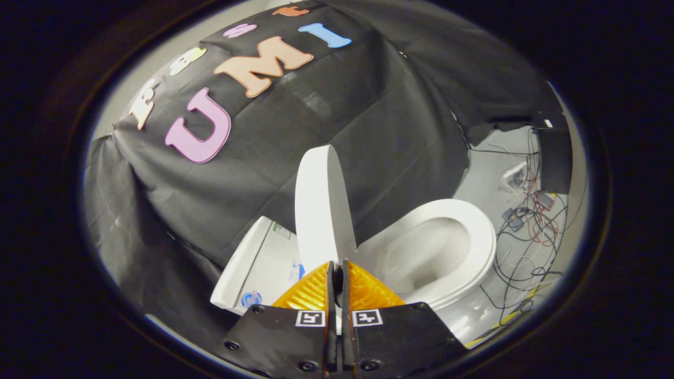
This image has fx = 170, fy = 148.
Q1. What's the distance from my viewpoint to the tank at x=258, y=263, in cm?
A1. 30.9 cm.

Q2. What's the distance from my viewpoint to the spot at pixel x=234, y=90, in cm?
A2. 42.9 cm.

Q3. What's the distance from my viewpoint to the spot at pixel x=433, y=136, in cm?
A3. 74.1 cm.

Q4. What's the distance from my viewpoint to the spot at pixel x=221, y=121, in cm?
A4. 47.3 cm.

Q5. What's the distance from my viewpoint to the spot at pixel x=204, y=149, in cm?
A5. 49.6 cm.

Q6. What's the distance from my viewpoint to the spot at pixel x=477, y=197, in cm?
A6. 64.9 cm.

